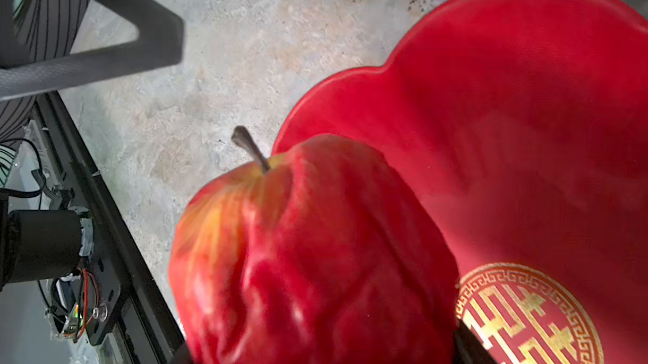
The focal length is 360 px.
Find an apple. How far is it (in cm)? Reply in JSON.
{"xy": [313, 289], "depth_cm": 6.7}
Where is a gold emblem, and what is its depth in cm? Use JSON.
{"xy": [533, 345], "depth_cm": 14.8}
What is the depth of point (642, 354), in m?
0.129
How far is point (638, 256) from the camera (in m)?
0.134
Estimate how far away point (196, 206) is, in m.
0.085
